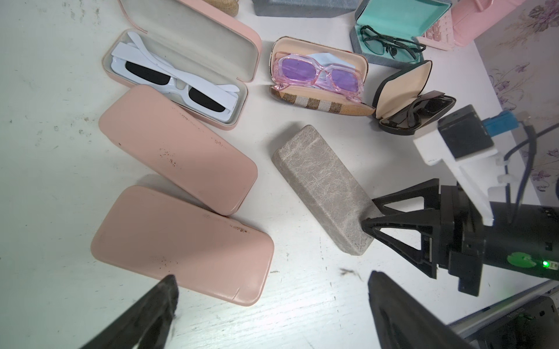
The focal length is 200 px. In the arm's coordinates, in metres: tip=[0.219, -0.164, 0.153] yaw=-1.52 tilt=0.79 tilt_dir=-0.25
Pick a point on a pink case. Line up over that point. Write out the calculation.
Pink case: at (146, 125)
Where the gripper would land: (244, 254)
Offset right in the image ≈ -0.111 m
Offset up in the image ≈ 0.127 m
Image right, in the arm's axes = (cos(yaw), sin(yaw)) = (cos(-1.52), sin(-1.52)) = (0.051, -0.999)
Image up, in the arm's axes = (-sin(yaw), cos(yaw)) = (0.999, 0.051)
Move = offset right × image right + offset up × image up = -0.111 × (0.051, -0.999) + 0.127 × (0.999, 0.051) = (0.121, 0.117) m
Target = tip + move = (0.219, -0.164) + (0.121, 0.117) = (0.340, -0.047) m
Distance to move = √(0.121² + 0.117²) = 0.168 m
Already lined up (within 0.02 m)? 0.168 ≥ 0.02, so no
